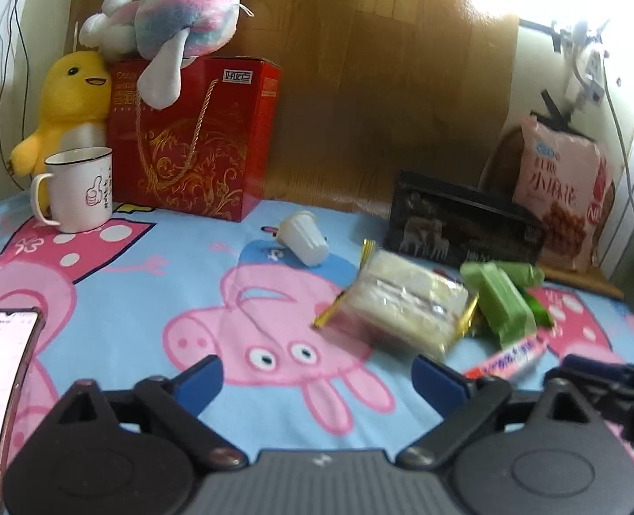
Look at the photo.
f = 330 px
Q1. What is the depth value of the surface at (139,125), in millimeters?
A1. In camera coordinates, the surface at (139,125) has a depth of 310 mm.

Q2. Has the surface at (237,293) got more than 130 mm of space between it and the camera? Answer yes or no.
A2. yes

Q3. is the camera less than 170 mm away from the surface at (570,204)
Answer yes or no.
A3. no

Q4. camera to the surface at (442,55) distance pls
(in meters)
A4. Measured from the camera, the surface at (442,55) is 0.367 m away.

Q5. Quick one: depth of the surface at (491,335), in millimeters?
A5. The surface at (491,335) lies at roughly 295 mm from the camera.

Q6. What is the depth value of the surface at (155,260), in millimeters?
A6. The camera is separated from the surface at (155,260) by 296 mm.

